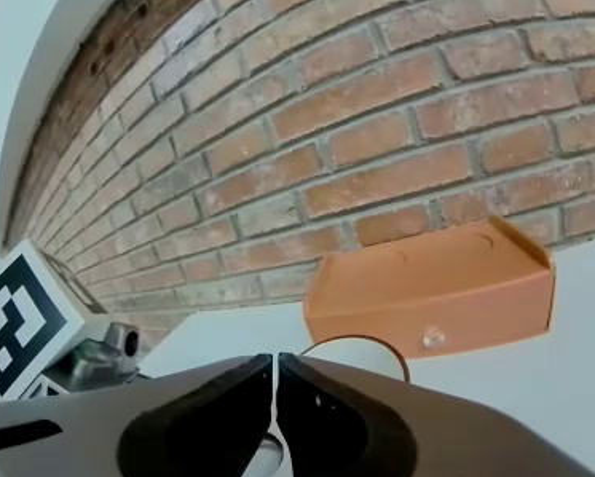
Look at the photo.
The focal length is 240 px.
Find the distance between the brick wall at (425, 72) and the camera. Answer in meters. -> 0.246 m
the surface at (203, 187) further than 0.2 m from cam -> yes
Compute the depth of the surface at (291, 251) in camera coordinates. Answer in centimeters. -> 38.8 cm
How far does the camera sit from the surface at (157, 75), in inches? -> 13.5 in
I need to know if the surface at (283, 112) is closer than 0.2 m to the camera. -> no
